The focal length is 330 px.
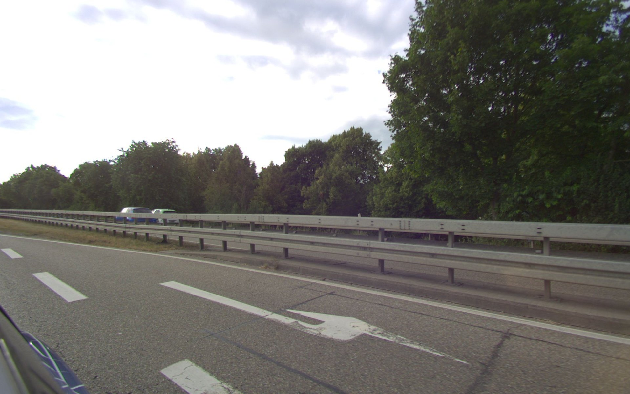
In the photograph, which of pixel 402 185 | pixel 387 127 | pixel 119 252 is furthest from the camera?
pixel 402 185

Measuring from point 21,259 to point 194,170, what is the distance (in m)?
47.6

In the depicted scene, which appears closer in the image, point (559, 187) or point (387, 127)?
point (559, 187)

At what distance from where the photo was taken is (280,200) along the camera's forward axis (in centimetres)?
4183

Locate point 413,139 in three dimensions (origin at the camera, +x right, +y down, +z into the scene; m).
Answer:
(4.80, -2.57, 15.24)

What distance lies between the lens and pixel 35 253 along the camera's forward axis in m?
10.3

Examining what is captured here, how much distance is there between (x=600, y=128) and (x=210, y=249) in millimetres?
15937

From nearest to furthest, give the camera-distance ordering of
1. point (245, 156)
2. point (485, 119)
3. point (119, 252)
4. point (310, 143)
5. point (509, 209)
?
point (119, 252) < point (485, 119) < point (509, 209) < point (310, 143) < point (245, 156)

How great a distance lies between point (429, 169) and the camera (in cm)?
1823

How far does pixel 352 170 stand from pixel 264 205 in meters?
11.6

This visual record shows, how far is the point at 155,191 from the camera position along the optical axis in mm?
37614

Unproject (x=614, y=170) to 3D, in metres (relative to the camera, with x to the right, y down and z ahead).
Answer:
(11.61, -0.92, 12.48)

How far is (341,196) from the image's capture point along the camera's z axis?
118ft

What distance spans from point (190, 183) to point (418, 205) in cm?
3105

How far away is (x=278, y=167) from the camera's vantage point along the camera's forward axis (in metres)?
53.6

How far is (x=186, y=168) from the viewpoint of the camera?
4638cm

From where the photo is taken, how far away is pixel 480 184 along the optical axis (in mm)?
15314

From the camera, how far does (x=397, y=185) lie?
29624mm

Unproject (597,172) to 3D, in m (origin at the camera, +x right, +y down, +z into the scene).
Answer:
(10.90, -0.85, 12.44)

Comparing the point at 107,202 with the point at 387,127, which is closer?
the point at 387,127

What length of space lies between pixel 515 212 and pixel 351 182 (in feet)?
77.0

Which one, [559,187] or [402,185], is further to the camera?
[402,185]

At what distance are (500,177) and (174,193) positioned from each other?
1417 inches
